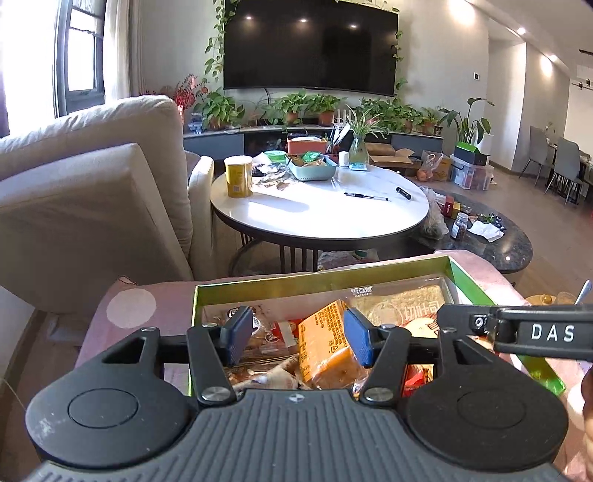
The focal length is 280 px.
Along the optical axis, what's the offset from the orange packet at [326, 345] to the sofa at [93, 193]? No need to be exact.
about 103 mm

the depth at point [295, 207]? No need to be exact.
about 798 mm

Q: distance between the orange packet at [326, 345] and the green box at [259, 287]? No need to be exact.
about 89 mm

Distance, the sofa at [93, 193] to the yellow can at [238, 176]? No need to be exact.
about 559 mm

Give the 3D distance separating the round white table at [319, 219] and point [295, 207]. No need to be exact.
about 97 mm

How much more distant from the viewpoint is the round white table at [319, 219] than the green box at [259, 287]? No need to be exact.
about 486 mm

